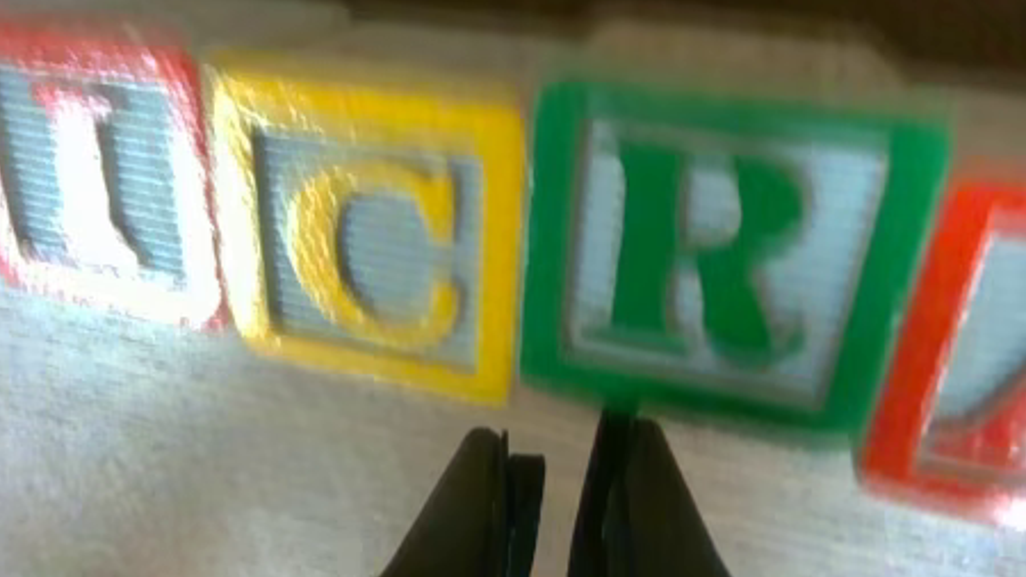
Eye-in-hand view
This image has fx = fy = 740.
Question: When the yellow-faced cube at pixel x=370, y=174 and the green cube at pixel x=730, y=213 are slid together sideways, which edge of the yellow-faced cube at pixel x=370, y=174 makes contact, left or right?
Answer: Right.

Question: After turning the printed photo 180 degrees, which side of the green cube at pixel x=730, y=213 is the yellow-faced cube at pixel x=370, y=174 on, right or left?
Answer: Right.

